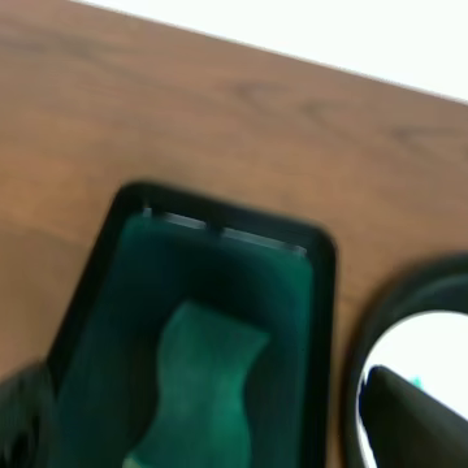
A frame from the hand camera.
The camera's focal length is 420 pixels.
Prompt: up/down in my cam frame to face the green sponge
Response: Down, in its own frame.

